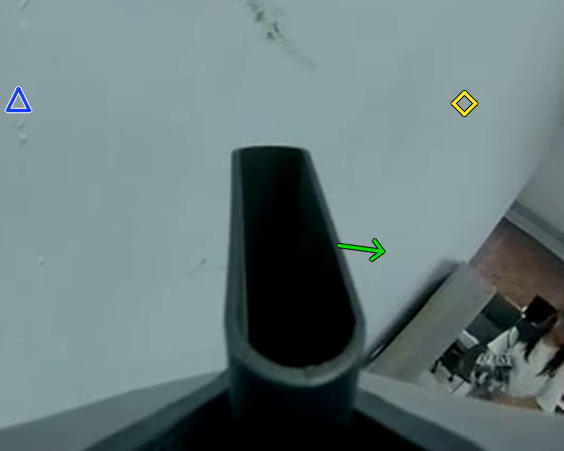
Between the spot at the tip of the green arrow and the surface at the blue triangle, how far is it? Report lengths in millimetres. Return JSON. {"estimate_mm": 474}
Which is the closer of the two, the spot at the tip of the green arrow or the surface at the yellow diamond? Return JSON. {"estimate": "surface at the yellow diamond"}
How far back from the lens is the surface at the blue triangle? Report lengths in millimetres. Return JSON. {"estimate_mm": 98}
